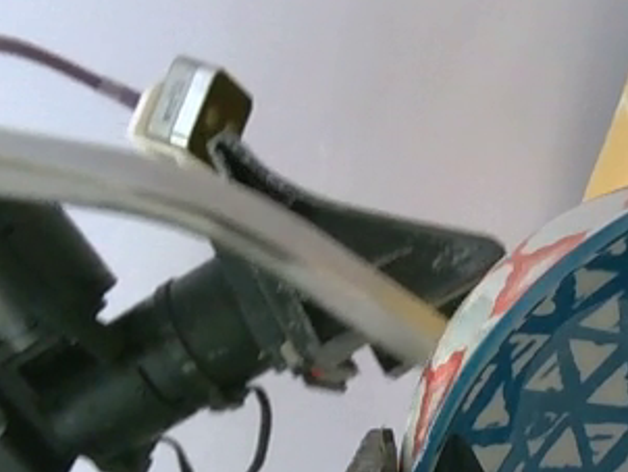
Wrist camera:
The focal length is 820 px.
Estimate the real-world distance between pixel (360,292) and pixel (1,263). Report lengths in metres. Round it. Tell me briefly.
About 0.18 m, straight-line.
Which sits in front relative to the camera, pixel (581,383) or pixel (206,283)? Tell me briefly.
Pixel (581,383), I think.
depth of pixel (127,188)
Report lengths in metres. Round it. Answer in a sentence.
Pixel (127,188) sits about 0.21 m away.
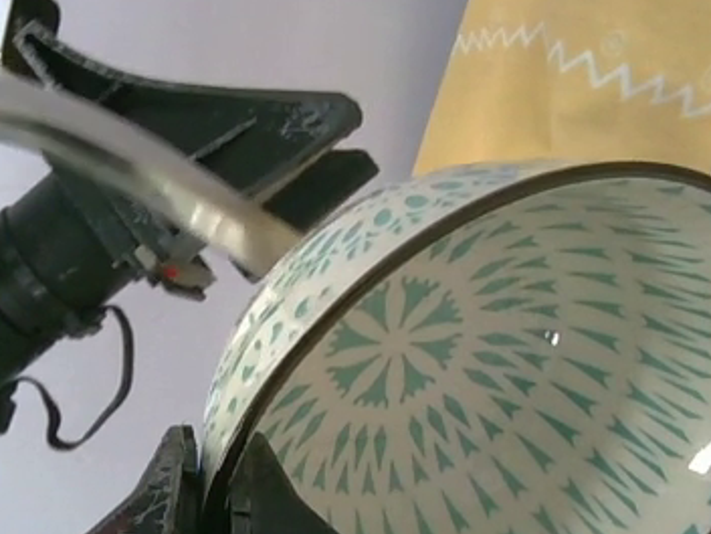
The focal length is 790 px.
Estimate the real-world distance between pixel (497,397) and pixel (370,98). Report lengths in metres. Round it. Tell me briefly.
About 0.43 m, straight-line.
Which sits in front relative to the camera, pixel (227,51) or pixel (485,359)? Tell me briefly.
Pixel (485,359), I think.
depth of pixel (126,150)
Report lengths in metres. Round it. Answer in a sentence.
Pixel (126,150) sits about 0.18 m away.
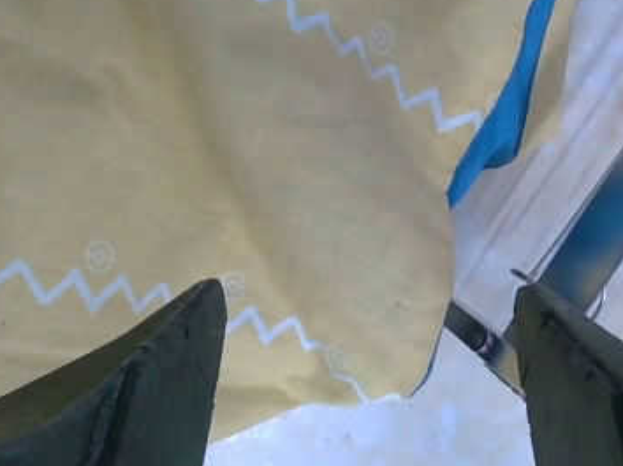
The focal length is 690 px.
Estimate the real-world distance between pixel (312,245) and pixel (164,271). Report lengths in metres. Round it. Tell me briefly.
About 0.06 m, straight-line.
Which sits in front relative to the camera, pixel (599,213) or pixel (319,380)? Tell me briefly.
Pixel (599,213), I think.
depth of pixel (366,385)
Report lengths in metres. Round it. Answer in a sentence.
Pixel (366,385) sits about 0.26 m away.
